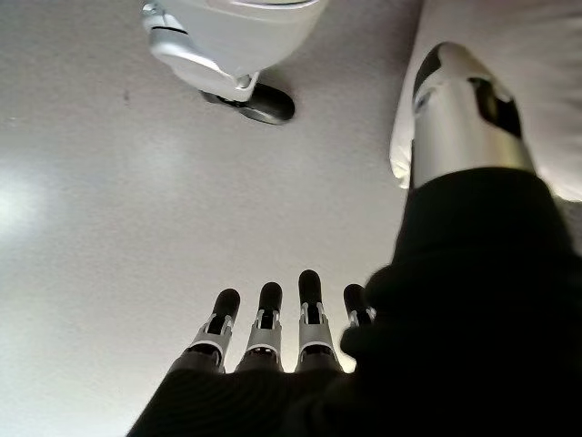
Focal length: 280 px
**What is the Euclidean distance between the point at column 402, row 69 and the point at column 329, row 300, in millimeters? Leave out the unit.**
488

**Please identify which of the point at column 484, row 43 and the point at column 404, row 65 is nearest the camera.**
point at column 484, row 43

**The point at column 386, row 249 from the point at column 404, row 65, distance, in millimeters? Leave out the unit.**
360

**Depth estimate for the point at column 396, row 111, please. In millimeters, please. Leave out the unit.**
531

**distance camera the point at column 402, row 69
In millimeters, please. Leave out the unit.**
509

**How far is the point at column 484, row 43 to the point at column 396, row 111, in millimeters? Leave out the unit.**
197

**distance camera the point at column 329, row 300
In millimeters, please. Leave out the unit.**
636

